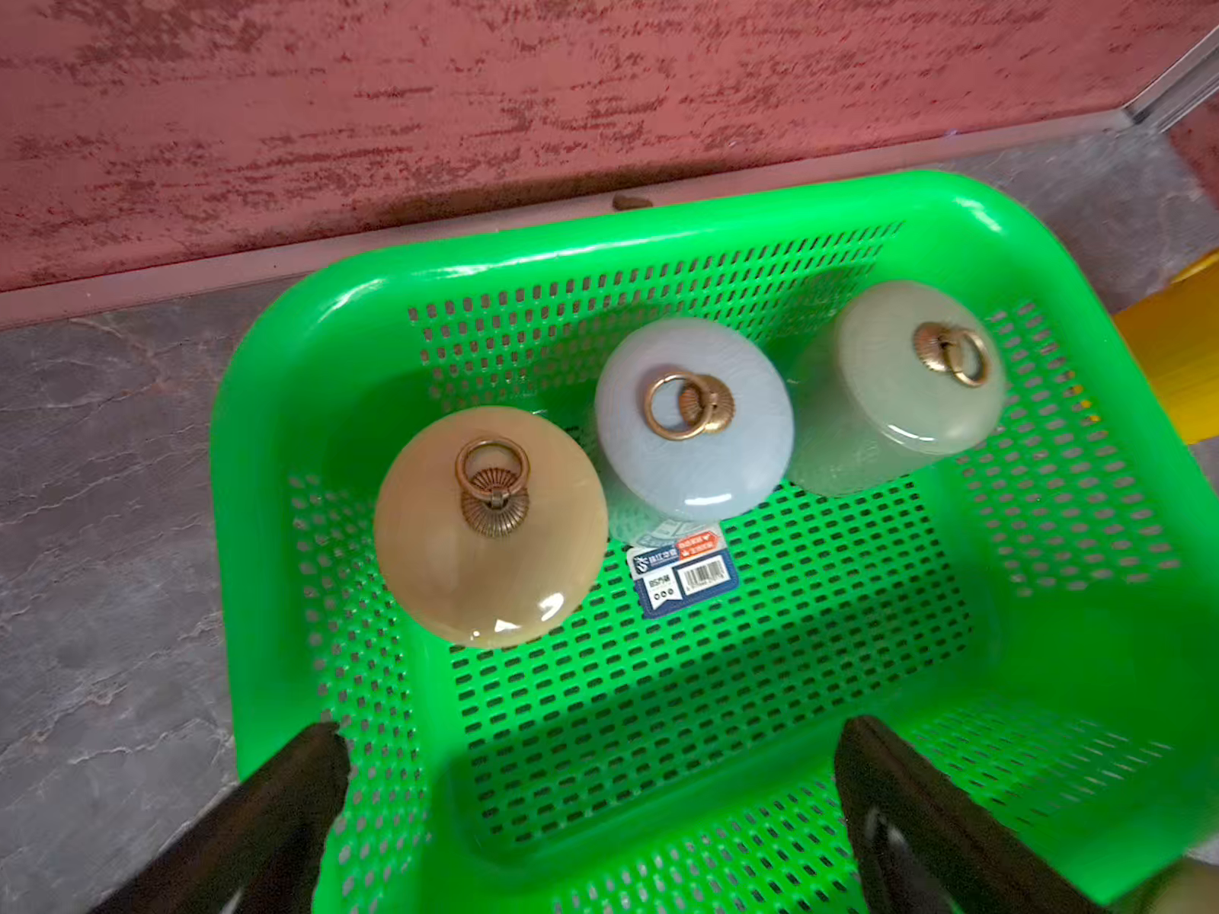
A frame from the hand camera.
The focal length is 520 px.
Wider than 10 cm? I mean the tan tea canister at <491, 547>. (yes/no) no
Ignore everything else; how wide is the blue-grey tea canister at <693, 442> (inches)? 3.1 in
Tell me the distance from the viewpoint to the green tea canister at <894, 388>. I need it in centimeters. 21.5 cm
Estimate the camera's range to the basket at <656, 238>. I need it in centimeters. 21.4 cm
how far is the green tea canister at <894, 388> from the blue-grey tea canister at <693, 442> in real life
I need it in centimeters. 9.5 cm
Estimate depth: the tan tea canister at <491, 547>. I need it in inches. 6.5 in
